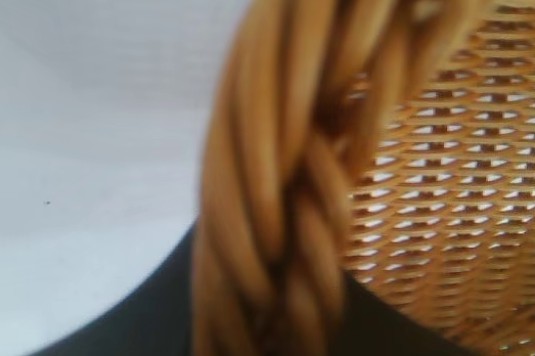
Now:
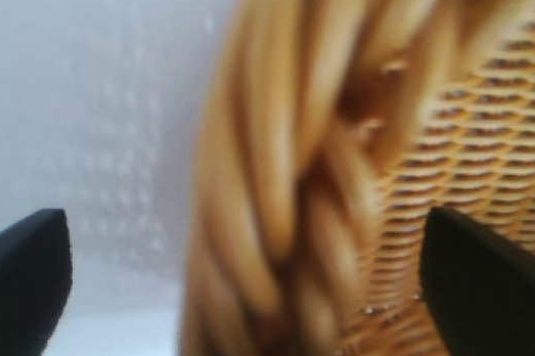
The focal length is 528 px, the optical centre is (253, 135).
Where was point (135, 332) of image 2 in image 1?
[141, 253]
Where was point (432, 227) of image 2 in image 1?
on the gripper
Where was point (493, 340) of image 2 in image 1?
on the gripper
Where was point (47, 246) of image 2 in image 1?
on the gripper
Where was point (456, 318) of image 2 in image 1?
on the gripper
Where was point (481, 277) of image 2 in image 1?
on the gripper
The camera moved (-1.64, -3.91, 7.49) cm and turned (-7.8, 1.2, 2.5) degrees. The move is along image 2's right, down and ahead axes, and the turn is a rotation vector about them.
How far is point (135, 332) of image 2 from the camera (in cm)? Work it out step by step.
Same point in image 1: (141, 253)
Lens distortion: small
With the camera's turn undone = (141, 253) rotated by (7.8, -1.2, -2.5) degrees = (136, 185)
Disparity in y = 185 - 332 = -147 px
Pixels from centre = 185 - 135 = 50 px
Depth = (focal length * move down - pixels from centre * move ahead) / disparity = (528 * (-3.91) - 50 * 7.49) / (-147) = (-2064.48 - 374.5) / (-147) = -2438.98 / (-147) = 16.6 cm
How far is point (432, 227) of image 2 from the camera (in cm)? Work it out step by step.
Same point in image 1: it moves with the camera, so can't triangulate
Depth ~ 12.0 cm
